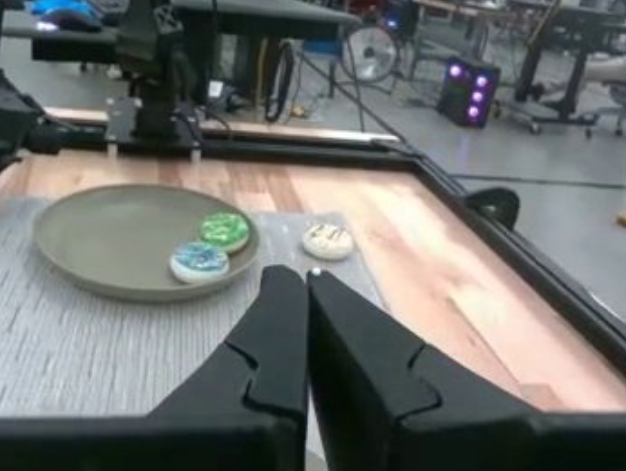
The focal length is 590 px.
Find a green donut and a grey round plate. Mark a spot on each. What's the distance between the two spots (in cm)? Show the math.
Green donut: pixel (223, 225), depth ≈ 55.2 cm
Grey round plate: pixel (111, 230), depth ≈ 55.3 cm
Gap in the image plane ≈ 10.6 cm
Depth gap = 55.3 − 55.2 = 0.1 cm
Straight-line distance = √(gap in the image plane² + depth gap²) = √(10.6² + 0.1²) = 10.6 cm
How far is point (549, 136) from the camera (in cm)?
468.8
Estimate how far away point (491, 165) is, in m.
3.880
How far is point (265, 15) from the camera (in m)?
1.301
